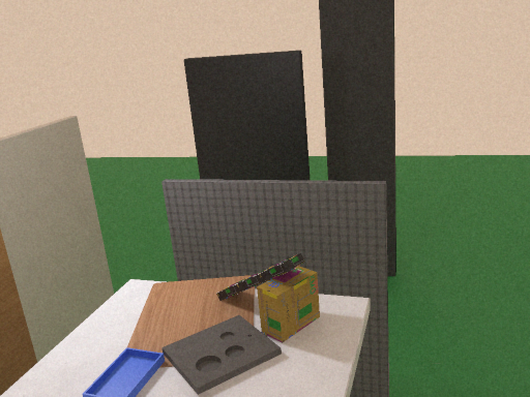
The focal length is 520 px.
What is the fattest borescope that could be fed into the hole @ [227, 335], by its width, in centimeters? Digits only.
2.4
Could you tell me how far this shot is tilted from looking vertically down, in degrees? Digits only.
71
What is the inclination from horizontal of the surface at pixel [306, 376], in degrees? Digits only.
0
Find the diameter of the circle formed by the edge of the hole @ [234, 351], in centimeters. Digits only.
3.1
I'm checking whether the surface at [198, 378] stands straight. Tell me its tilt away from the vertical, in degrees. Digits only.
89
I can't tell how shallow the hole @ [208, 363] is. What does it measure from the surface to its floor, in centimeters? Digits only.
0.9
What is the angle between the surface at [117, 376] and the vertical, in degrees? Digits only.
89
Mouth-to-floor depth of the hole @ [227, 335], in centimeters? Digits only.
0.6
